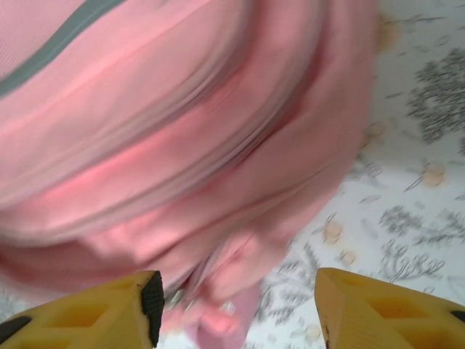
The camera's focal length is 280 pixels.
1. How far does the hand have to reach forward to get level with the pink backpack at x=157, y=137?
Options: 4 centimeters | 2 centimeters | 7 centimeters | 3 centimeters
7 centimeters
2. what sideways move puts the gripper in line with the pink backpack?
Options: right by 4 centimeters | left by 4 centimeters
left by 4 centimeters
3. Up or down in my own frame, to aim at the pink backpack?
Options: up | down
up
